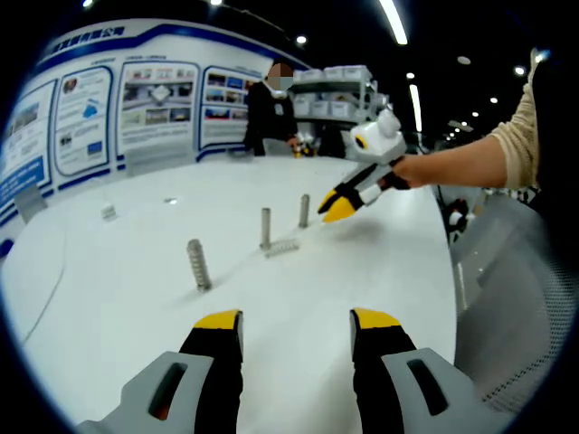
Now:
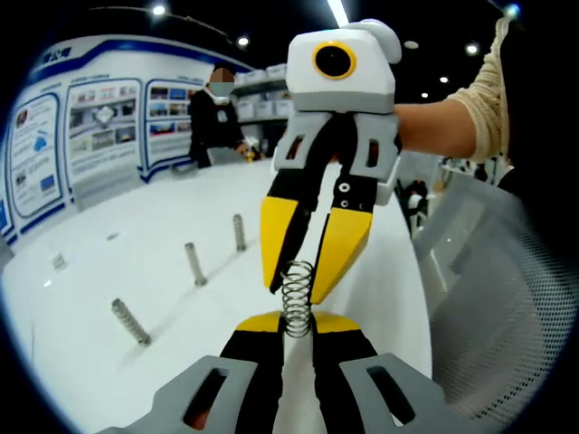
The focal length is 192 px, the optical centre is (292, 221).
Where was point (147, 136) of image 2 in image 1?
[202, 118]
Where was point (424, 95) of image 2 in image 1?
[475, 114]
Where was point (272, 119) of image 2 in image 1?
[327, 119]
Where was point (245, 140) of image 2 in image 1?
[297, 135]
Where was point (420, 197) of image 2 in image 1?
[460, 215]
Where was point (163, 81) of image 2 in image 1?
[221, 69]
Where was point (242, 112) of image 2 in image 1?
[298, 108]
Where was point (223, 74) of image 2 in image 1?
[281, 69]
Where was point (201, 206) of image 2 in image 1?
[260, 188]
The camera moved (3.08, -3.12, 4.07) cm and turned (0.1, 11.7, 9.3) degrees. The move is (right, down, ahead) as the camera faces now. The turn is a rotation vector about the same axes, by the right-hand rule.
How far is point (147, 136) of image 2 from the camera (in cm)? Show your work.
In image 1: (202, 118)
Lens distortion: too large to triangulate
Depth ≈ 154.2 cm
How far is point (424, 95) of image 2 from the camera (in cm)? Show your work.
In image 1: (475, 114)
Lens distortion: too large to triangulate
Depth ≈ 332.0 cm
